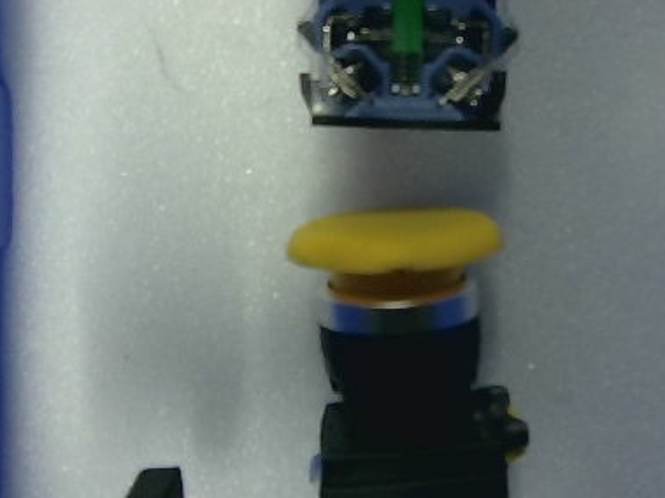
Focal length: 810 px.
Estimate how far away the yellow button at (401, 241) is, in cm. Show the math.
True size ≈ 4.0 cm
Edge pixels: (288, 247), (500, 236)
Size in pixels = sqrt((500 - 288)^2 + (247 - 236)^2) = 212 px
Depth = focal length * true size / size in pixels = 810 * 4.0 / 212 = 15.3 cm
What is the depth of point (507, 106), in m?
0.166
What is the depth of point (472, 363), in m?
0.148
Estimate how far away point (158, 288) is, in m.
0.168
